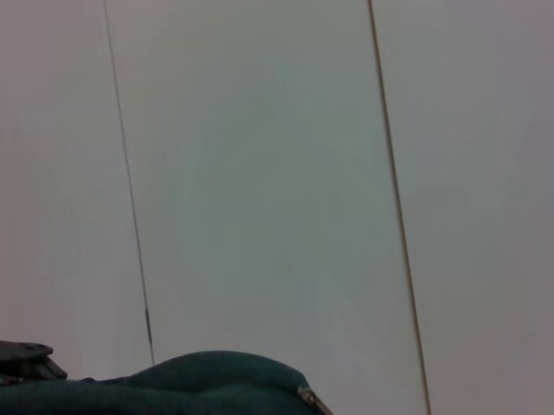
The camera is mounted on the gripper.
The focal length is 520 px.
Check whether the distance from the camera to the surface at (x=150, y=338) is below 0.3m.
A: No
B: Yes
A
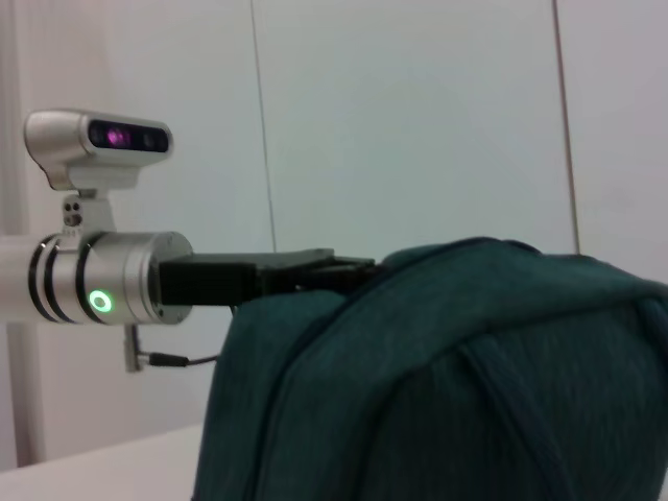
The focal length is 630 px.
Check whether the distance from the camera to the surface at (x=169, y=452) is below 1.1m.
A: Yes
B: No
A
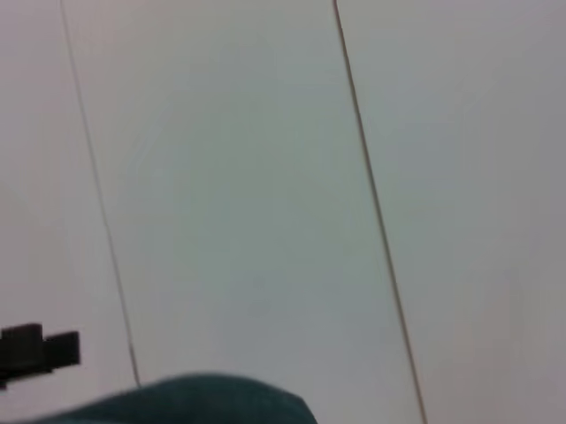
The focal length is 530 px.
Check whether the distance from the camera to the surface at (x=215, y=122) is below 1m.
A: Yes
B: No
A
